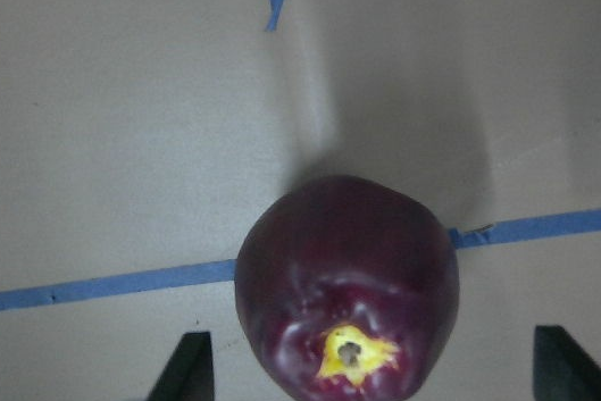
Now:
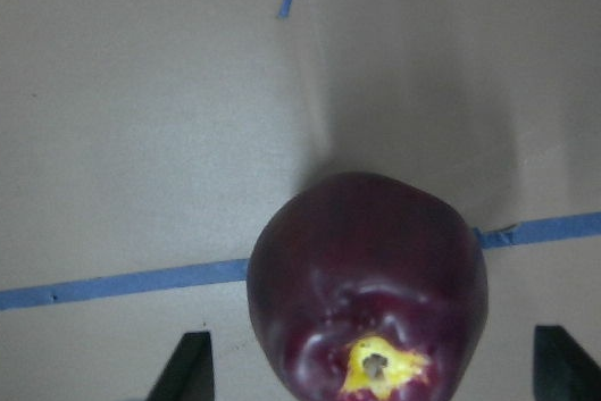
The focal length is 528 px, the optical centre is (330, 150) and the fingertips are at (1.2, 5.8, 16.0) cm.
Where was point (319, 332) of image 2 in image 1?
[297, 321]
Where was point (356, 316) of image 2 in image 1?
[330, 306]
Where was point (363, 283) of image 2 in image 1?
[337, 276]
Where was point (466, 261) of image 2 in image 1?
[437, 255]
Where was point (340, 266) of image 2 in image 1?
[316, 261]
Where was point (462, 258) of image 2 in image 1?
[434, 252]
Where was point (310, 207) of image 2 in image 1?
[292, 208]
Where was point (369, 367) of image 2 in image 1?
[344, 354]
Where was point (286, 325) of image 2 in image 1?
[267, 316]
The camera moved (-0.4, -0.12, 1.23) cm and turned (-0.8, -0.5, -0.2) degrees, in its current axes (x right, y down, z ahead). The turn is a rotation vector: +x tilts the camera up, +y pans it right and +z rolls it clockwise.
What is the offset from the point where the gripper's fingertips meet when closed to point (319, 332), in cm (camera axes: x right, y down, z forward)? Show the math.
Match in image 1: (297, 321)
Lens distortion: small
With the camera's turn undone = (297, 321) rotated by (0.8, 0.5, 0.2) degrees = (301, 313)
Shift in y = 313 − 332 = -19 px
Pixels from centre = 313 − 150 = 163 px
Depth = (focal length × move down − pixels from centre × move ahead) / shift = (528 × (-0.12) − 163 × 1.23) / (-19) = (-63.36 − 200.49) / (-19) = -263.85 / (-19) = 13.9 cm
Right of the camera = (x − centre x) × depth / focal length = (319 − 330) × 13.9 / 528 = -0.3 cm
Down from the camera = (y − centre y) × depth / focal length = (332 − 150) × 13.9 / 528 = 4.8 cm
From the fingertips = (right, down, depth) − fingertips = (-0.3, 4.8, 13.9) − (1.2, 5.8, 16.0) = (-1.5, -1.0, -2.1) cm
Would closing now pinch that exact spot? maybe
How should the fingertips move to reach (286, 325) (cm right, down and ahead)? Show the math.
Match in image 1: (267, 316)
Lens distortion: small
With the camera's turn undone = (267, 316) rotated by (0.8, 0.5, 0.2) degrees = (271, 308)
Shift in y = 308 − 325 = -17 px
Pixels from centre = 308 − 150 = 158 px
Depth = (focal length × move down − pixels from centre × move ahead) / shift = (528 × (-0.12) − 158 × 1.23) / (-17) = (-63.36 − 194.34) / (-17) = -257.7 / (-17) = 15.2 cm
Right of the camera = (x − centre x) × depth / focal length = (286 − 330) × 15.2 / 528 = -1.3 cm
Down from the camera = (y − centre y) × depth / focal length = (325 − 150) × 15.2 / 528 = 5.0 cm
From the fingertips = (right, down, depth) − fingertips = (-1.3, 5.0, 15.2) − (1.2, 5.8, 16.0) = (-2.5, -0.8, -0.8) cm
Would closing now pinch that exact spot? maybe
